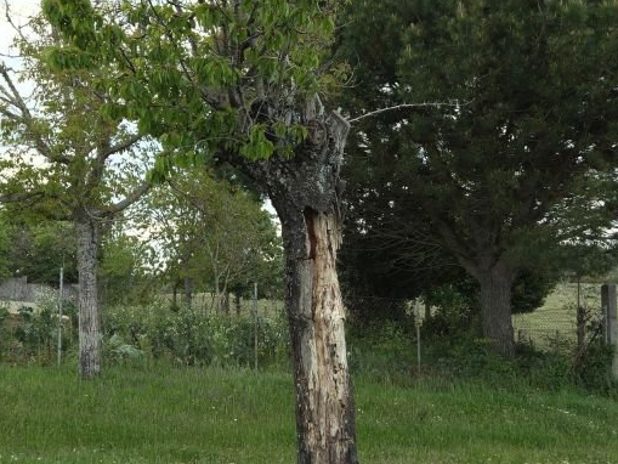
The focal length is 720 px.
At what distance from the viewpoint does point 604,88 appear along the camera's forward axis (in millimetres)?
10838

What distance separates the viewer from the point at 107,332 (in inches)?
604

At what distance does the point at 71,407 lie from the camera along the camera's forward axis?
9.13m

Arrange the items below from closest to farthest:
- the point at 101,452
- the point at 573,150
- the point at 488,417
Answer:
1. the point at 101,452
2. the point at 488,417
3. the point at 573,150

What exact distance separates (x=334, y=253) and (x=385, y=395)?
6173 mm

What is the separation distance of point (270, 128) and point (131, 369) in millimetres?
7836

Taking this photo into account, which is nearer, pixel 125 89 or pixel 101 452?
pixel 125 89

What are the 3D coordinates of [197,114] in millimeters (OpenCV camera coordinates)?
(-823, -863, 5260)

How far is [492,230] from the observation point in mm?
13666

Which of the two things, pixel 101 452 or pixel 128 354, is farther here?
pixel 128 354

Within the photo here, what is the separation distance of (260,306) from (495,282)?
7.76 meters

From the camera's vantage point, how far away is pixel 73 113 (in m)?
10.6

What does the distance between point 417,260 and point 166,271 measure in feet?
35.0

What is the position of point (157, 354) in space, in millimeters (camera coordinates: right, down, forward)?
(-2967, 2383, 13967)

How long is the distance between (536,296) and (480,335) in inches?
196

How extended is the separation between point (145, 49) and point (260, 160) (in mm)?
1165

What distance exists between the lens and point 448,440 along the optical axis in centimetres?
889

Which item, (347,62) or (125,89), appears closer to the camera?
(125,89)

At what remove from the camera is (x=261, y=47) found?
17.5 ft

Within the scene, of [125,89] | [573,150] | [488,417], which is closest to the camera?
[125,89]

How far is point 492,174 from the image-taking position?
1137cm

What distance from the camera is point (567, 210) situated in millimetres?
11559

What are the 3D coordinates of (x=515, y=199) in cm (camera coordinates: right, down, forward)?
(352, -55, 1229)
